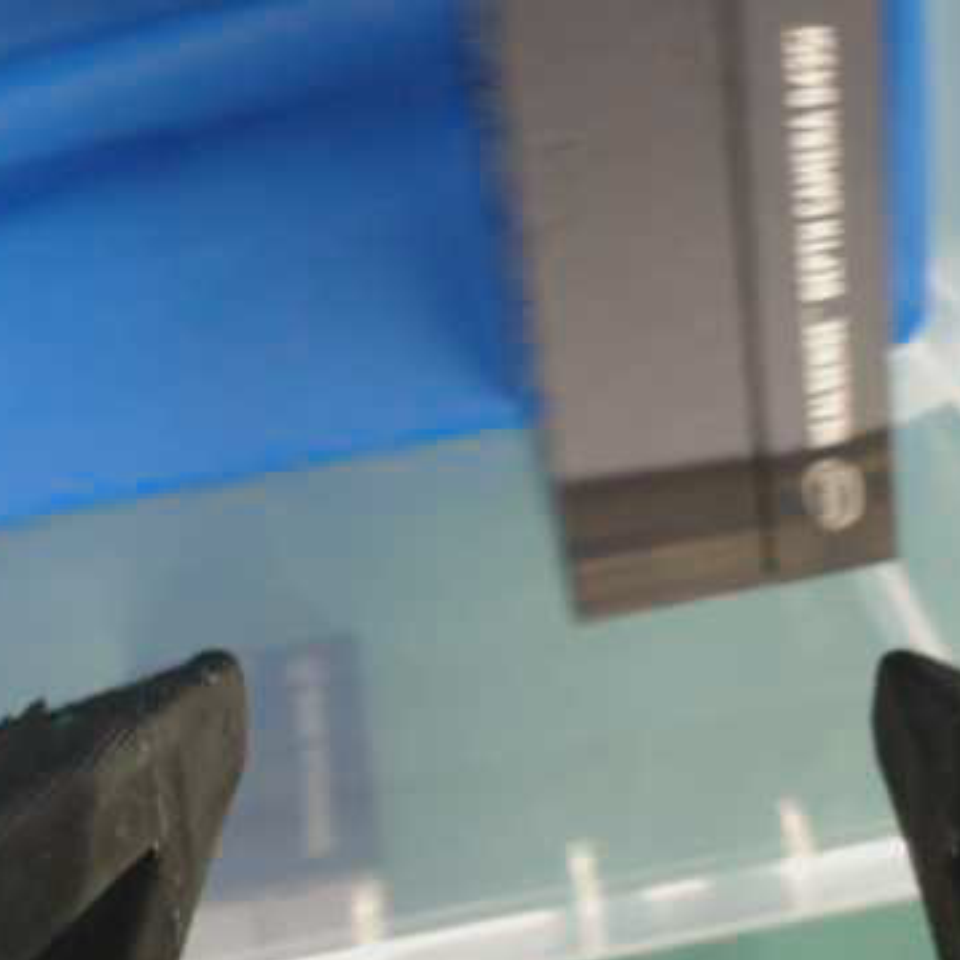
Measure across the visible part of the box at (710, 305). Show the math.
Actual size: about 5.3 cm
Endpoints: (527, 308), (889, 303)
Apparent size = sqrt((889 - 527)^2 + (308 - 303)^2) = 362 px
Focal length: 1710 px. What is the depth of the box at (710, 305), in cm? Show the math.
Distance from the camera = focal length * actual size / apparent size = 1710 * 5.3 / 362 = 25.0 cm
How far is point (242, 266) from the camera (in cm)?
32.5
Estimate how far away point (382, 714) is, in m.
0.280
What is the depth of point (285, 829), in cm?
25.6
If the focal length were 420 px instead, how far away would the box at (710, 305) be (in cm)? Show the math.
Distance from the camera = focal length * actual size / apparent size = 420 * 5.3 / 362 = 6.1 cm
